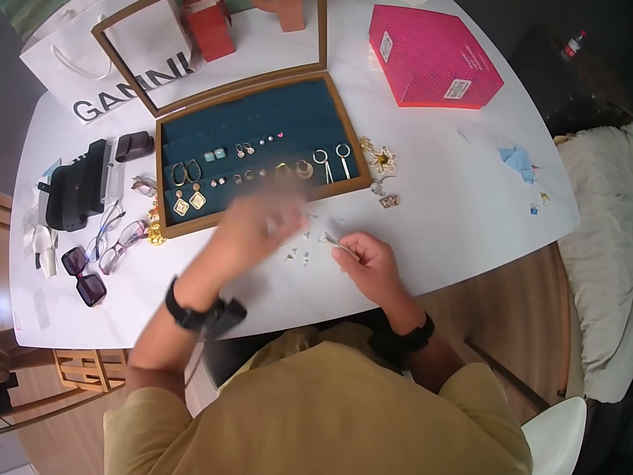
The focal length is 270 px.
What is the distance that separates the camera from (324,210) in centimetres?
43.6

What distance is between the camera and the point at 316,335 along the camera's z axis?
0.460 meters

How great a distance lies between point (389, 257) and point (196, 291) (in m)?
0.249

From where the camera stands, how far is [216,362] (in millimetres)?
553

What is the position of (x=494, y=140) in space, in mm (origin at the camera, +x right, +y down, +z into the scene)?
(397, -210, 472)

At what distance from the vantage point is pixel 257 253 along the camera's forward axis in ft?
0.909

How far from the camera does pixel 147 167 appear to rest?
44.6 centimetres

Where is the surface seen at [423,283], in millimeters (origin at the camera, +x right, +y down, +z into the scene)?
(180, 77, 425)

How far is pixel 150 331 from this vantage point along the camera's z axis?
28.3 cm

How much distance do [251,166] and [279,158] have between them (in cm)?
4.8

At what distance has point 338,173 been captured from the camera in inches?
17.01

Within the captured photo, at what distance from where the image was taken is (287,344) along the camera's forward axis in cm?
46.2

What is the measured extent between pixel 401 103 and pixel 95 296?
2.317 feet

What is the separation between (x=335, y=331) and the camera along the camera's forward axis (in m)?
0.469

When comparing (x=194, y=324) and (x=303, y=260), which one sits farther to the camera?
(x=303, y=260)

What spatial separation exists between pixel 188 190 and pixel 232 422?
0.356 meters

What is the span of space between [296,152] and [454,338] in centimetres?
114.1

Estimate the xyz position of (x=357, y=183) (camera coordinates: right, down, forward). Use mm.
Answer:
(65, -85, 418)

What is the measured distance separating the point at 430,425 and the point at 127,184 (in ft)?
2.011
